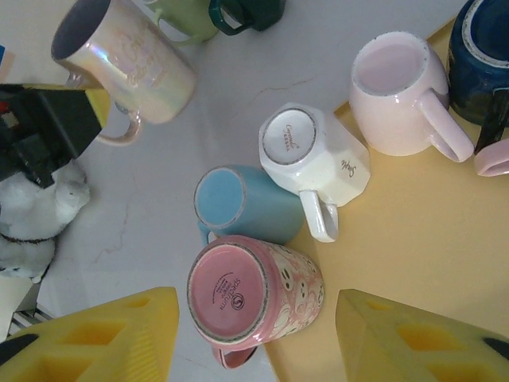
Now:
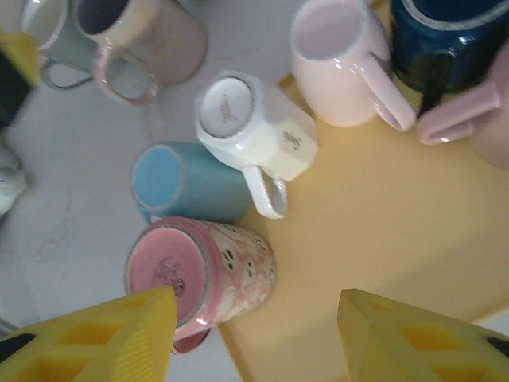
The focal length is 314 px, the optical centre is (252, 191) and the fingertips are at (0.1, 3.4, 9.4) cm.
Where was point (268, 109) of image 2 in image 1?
[329, 139]
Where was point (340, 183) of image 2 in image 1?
[392, 210]
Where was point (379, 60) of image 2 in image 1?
[438, 95]
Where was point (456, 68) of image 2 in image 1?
out of view
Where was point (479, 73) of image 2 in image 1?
out of view
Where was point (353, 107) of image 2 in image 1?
[409, 138]
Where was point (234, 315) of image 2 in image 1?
[286, 334]
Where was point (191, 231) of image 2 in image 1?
[252, 250]
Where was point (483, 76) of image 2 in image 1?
out of view
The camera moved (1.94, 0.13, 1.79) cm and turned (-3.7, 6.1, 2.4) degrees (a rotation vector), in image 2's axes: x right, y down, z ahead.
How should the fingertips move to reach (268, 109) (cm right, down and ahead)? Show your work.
Match in image 1: (329, 139)
Lens distortion: small
Corrected for the turn = (329, 139) rotated by (3.7, -6.1, -2.4) degrees = (292, 117)
Shift in x = 292 - 268 = 24 px
Pixels from centre = 292 - 252 = 40 px
Depth = (focal length * move right - pixels from centre * move ahead) / shift = (314 * 1.94 - 40 * 1.79) / 24 = (609.16 - 71.6) / 24 = 537.56 / 24 = 22.4 cm
Right of the camera = (x - centre x) * depth / focal length = (268 - 252) * 22.4 / 314 = 1.1 cm
Down from the camera = (y - centre y) * depth / focal length = (109 - 191) * 22.4 / 314 = -5.8 cm
Offset = (right, down, depth) - fingertips = (1.1, -5.8, 22.4) - (0.1, 3.4, 9.4) = (1.0, -9.2, 13.0) cm
If I closed now, would that point be between the fingertips? no
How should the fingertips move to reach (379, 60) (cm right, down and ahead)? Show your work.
Match in image 1: (438, 95)
Lens distortion: small
Corrected for the turn = (438, 95) rotated by (3.7, -6.1, -2.4) degrees = (395, 71)
Shift in x = 395 - 379 = 16 px
Pixels from centre = 395 - 252 = 143 px
Depth = (focal length * move right - pixels from centre * move ahead) / shift = (314 * 1.94 - 143 * 1.79) / 16 = (609.16 - 255.97) / 16 = 353.19 / 16 = 22.1 cm
Right of the camera = (x - centre x) * depth / focal length = (379 - 252) * 22.1 / 314 = 8.9 cm
Down from the camera = (y - centre y) * depth / focal length = (60 - 191) * 22.1 / 314 = -9.2 cm
Offset = (right, down, depth) - fingertips = (8.9, -9.2, 22.1) - (0.1, 3.4, 9.4) = (8.8, -12.6, 12.7) cm
If I closed now, would that point be between the fingertips? no
